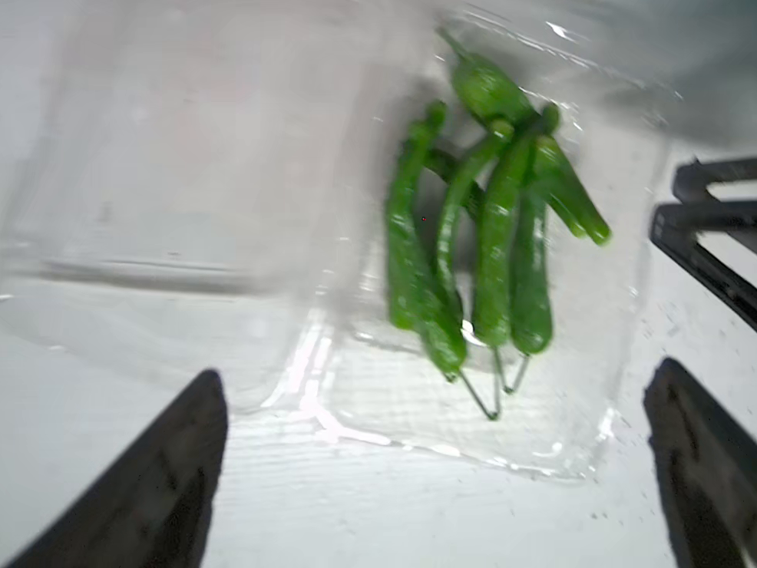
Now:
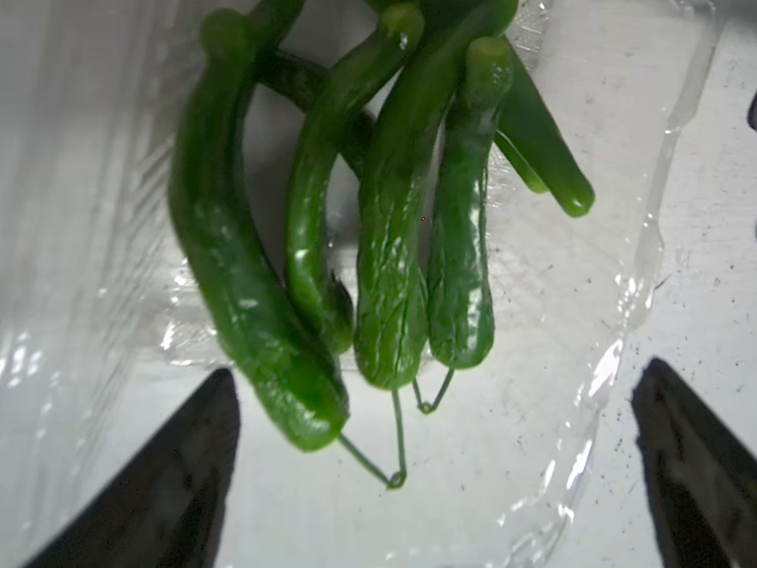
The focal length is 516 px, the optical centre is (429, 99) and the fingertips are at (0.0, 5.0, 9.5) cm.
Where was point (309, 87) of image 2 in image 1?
[453, 165]
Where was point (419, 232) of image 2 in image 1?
[507, 252]
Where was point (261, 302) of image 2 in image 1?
[426, 274]
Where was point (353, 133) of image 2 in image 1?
[471, 193]
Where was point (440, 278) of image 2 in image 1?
[518, 288]
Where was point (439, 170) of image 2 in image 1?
[518, 214]
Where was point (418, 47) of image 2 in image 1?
[507, 145]
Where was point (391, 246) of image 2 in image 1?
[492, 249]
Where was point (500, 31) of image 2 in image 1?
[550, 133]
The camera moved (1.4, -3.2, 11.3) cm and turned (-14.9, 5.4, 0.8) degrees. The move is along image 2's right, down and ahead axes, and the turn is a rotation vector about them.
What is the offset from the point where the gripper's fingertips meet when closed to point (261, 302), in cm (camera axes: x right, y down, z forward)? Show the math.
Same point in image 1: (426, 274)
Lens distortion: small
Without the rotation = (426, 274) rotated by (14.9, -5.4, -0.8) degrees = (380, 134)
Disparity in y = 134 - 302 = -168 px
Pixels from centre = 134 - 99 = 35 px
Depth = (focal length * move down - pixels from centre * move ahead) / disparity = (516 * (-3.2) - 35 * 11.3) / (-168) = (-1651.2 - 395.5) / (-168) = -2046.7 / (-168) = 12.2 cm
Right of the camera: about -4.0 cm
Down from the camera: about 4.5 cm
Offset = (right, down, depth) - fingertips = (-4.0, 4.5, 12.2) - (0.0, 5.0, 9.5) = (-4.0, -0.5, 2.7) cm
Is that point where the fingertips would close? no
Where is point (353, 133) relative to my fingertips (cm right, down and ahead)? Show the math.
Same point in image 1: (471, 193)
Lens distortion: small, but non-square pixels can throw off triangulation
Depth: about 12.7 cm
Right of the camera = (x - centre x) * depth / focal length = (353 - 429) * 12.7 / 516 = -1.9 cm
Down from the camera = (y - centre y) * depth / focal length = (133 - 99) * 12.7 / 516 = 0.8 cm
Offset = (right, down, depth) - fingertips = (-1.9, 0.8, 12.7) - (0.0, 5.0, 9.5) = (-1.9, -4.2, 3.2) cm
Is that point where the fingertips would close? no
